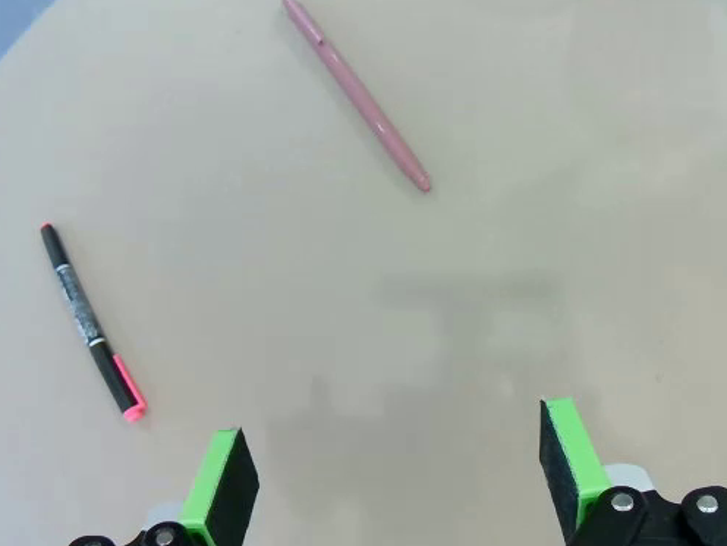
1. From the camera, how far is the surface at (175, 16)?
approximately 299 mm
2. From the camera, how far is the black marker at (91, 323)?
approximately 278 mm
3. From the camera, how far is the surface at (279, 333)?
approximately 262 mm
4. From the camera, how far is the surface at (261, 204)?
approximately 271 mm
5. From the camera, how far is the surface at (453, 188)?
approximately 252 mm
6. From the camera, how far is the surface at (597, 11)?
approximately 246 mm
